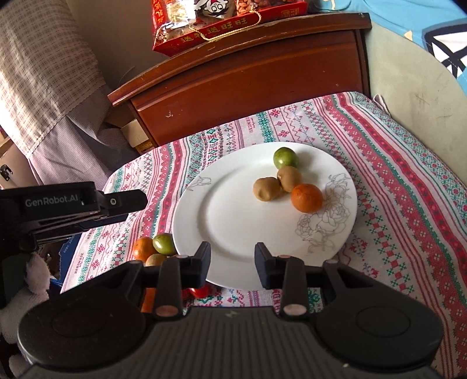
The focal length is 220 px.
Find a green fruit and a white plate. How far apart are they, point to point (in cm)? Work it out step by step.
Green fruit: at (284, 155), depth ≈ 24.5 cm
White plate: at (219, 211), depth ≈ 25.2 cm
Offset across the image ≈ 10.0 cm
Depth offset = 25.2 - 24.5 = 0.7 cm
Total distance = √(offset across the image² + depth offset²) = √(10.0² + 0.7²) = 10.0 cm
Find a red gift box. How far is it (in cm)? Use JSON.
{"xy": [180, 44], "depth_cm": 46.0}
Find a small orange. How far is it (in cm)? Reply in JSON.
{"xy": [305, 196], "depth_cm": 19.3}
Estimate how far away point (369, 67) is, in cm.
28.8
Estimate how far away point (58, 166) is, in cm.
48.6
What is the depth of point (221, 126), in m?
0.374
